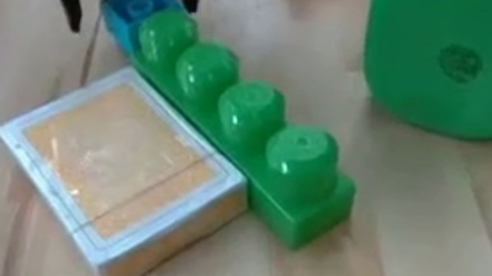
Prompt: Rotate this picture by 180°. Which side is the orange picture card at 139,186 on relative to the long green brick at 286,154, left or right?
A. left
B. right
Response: B

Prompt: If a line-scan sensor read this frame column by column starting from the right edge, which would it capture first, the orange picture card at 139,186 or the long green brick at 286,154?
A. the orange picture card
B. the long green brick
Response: B

